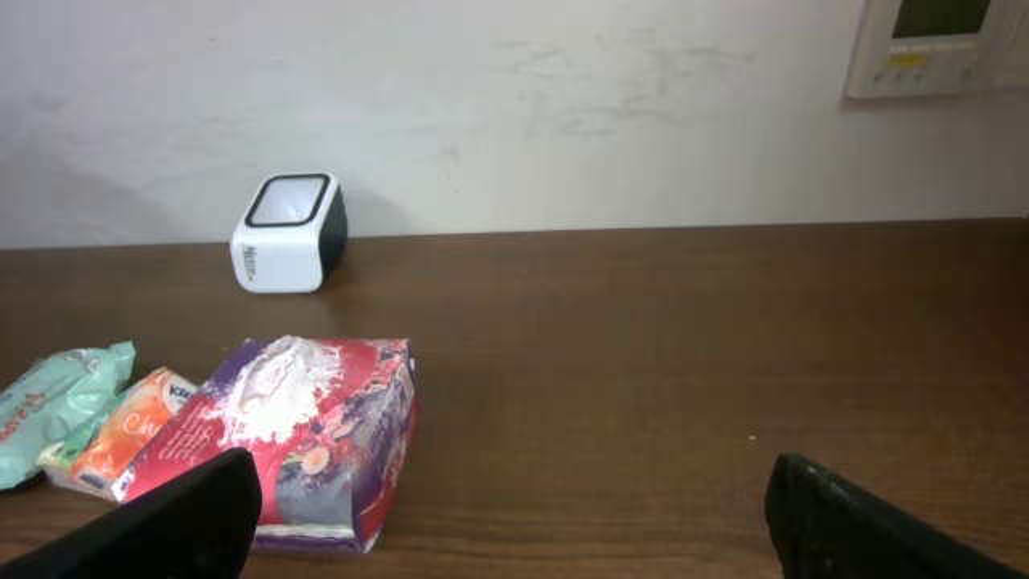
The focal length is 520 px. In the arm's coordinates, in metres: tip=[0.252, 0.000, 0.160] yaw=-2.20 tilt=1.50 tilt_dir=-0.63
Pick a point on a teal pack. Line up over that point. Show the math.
Teal pack: pixel (73, 380)
Spot straight below the gripper: below the image
Offset right in the image ~ -0.303 m
Offset up in the image ~ 0.205 m
Image right, in the arm's axes = (cos(yaw), sin(yaw)) = (cos(-2.20), sin(-2.20)) = (-0.589, -0.808)
Image up, in the arm's axes = (-sin(yaw), cos(yaw)) = (0.808, -0.589)
Move = offset right * image right + offset up * image up = -0.303 * (-0.589, -0.808) + 0.205 * (0.808, -0.589) = (0.344, 0.124) m
Goal = tip + move = (0.252, 0.000) + (0.344, 0.124) = (0.596, 0.124) m
Length of the move = sqrt(0.344**2 + 0.124**2) = 0.366 m
Already lined up (within 0.02 m)? 0.366 >= 0.02, so no
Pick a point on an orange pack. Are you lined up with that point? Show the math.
Orange pack: pixel (155, 399)
Spot straight below the gripper: below the image
Offset right in the image ~ -0.221 m
Offset up in the image ~ 0.171 m
Image right, in the arm's axes = (cos(yaw), sin(yaw)) = (cos(-2.20), sin(-2.20)) = (-0.589, -0.808)
Image up, in the arm's axes = (-sin(yaw), cos(yaw)) = (0.808, -0.589)
Move = offset right * image right + offset up * image up = -0.221 * (-0.589, -0.808) + 0.171 * (0.808, -0.589) = (0.268, 0.078) m
Goal = tip + move = (0.252, 0.000) + (0.268, 0.078) = (0.520, 0.078) m
Length of the move = sqrt(0.268**2 + 0.078**2) = 0.279 m
Lined up (within 0.02 m)? 0.279 >= 0.02, so no
